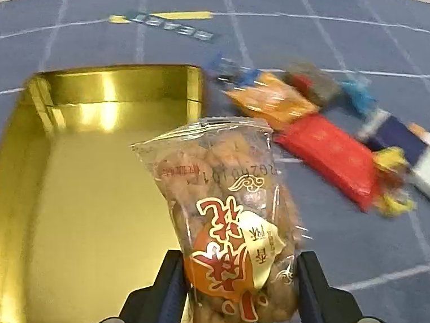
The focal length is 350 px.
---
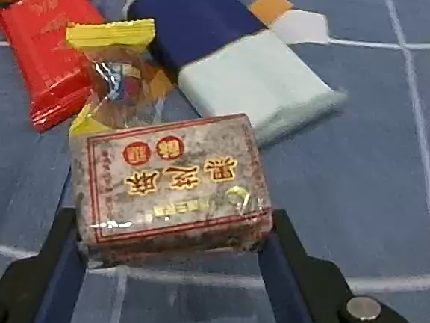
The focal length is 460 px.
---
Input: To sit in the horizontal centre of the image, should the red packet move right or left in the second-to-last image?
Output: left
